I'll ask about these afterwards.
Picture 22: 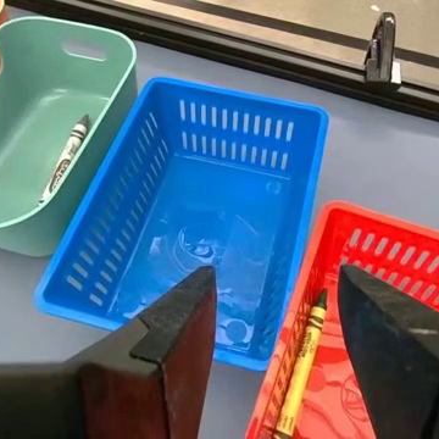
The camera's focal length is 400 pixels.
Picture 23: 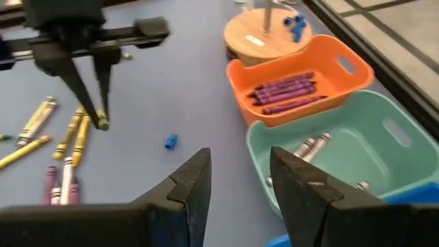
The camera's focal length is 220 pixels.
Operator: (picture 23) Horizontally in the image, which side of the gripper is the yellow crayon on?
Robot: left
